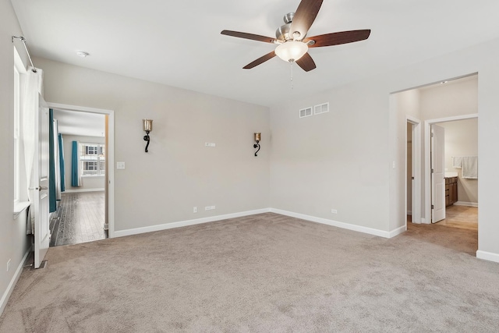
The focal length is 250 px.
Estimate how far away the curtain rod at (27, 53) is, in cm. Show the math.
Opposite edges: (12, 36), (36, 72)
Physical size ~ 43.3 cm
Size in the image = sqrt((36 - 12)**2 + (72 - 36)**2) = 43 px
Distance = focal length * physical size / size in the image = 250 * 43.3 / 43 = 251.7 cm
